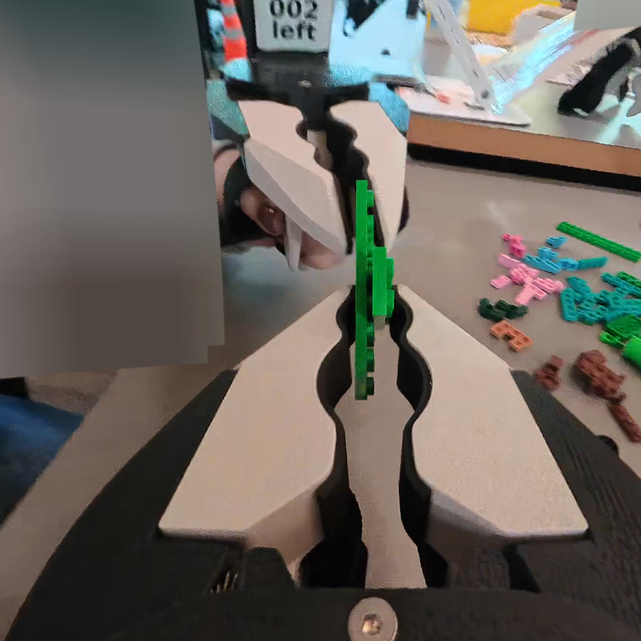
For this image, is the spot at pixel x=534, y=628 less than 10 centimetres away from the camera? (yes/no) yes
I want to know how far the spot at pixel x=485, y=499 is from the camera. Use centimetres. Somewhere near 6.5 centimetres.
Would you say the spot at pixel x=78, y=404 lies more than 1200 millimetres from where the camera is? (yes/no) no
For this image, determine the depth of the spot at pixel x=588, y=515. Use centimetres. It's about 6.0 centimetres away.
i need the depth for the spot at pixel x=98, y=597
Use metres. Maybe 0.060 metres.
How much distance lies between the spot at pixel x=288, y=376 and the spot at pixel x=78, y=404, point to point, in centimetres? Just about 79.6 centimetres.
